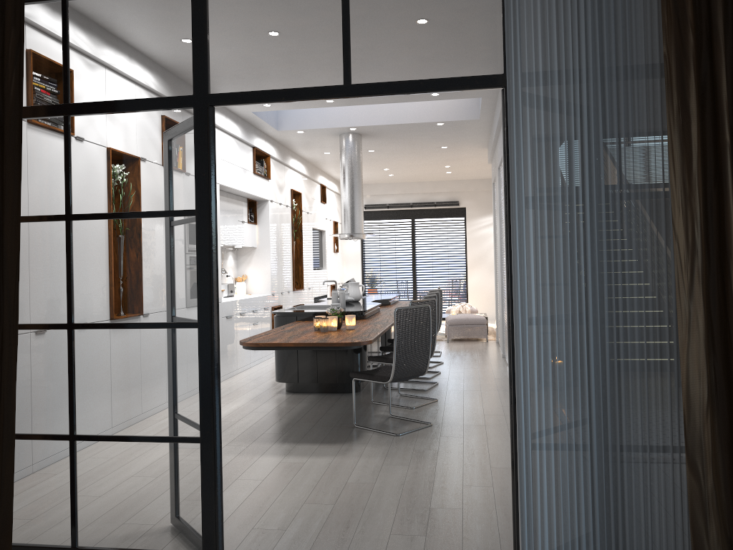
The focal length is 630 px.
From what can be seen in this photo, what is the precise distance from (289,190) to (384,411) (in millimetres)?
5788

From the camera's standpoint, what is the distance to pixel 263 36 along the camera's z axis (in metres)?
2.86

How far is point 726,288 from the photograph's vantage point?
7.23 ft

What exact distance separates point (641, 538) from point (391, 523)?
137 cm

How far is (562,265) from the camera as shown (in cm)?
241

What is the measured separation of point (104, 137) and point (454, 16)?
170 centimetres

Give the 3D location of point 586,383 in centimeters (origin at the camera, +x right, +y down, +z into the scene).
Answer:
(82, 47, 237)

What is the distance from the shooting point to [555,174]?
7.93 feet

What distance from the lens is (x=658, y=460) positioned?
92.3 inches

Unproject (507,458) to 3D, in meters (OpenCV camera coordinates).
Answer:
(0.97, 1.38, 4.38)

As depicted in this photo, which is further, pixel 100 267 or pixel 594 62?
pixel 100 267

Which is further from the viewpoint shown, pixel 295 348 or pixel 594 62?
pixel 295 348

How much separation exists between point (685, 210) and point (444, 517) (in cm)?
206

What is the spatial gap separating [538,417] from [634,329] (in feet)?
1.60

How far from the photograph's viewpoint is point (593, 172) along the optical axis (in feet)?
7.80

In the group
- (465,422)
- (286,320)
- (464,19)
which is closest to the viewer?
(464,19)

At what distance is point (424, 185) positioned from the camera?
15.2m

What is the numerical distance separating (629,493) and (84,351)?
2424mm

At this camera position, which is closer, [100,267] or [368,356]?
[100,267]

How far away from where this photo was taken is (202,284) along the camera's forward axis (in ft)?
9.46

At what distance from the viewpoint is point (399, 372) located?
16.7ft

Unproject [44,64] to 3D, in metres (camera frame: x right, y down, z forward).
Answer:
(-1.53, -0.93, 3.03)

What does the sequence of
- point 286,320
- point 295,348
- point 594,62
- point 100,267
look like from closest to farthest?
point 594,62
point 100,267
point 295,348
point 286,320
